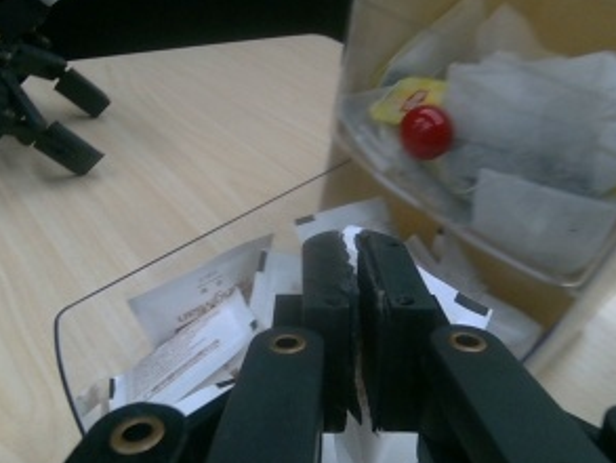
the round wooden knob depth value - not visible
